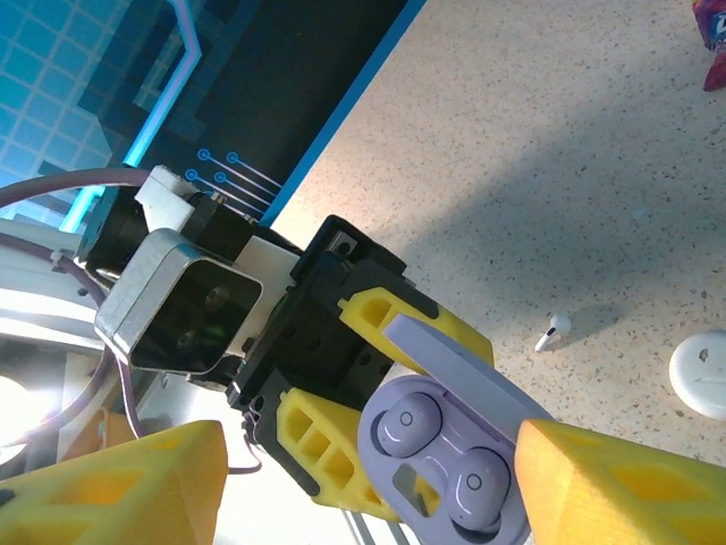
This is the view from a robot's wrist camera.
In this wrist-camera image, is the white earbud at (560, 326) farther from the camera than the lilac earbud at (410, 425) or closer to it?
Answer: farther
With the gripper heading straight on, would it miss the lilac earbud by more than 0.013m? Write 1 for yes and 0 for no.
Answer: 1
In this image, would the white earbud at (560, 326) be right or left of the lilac earbud at (410, 425)?
Answer: right
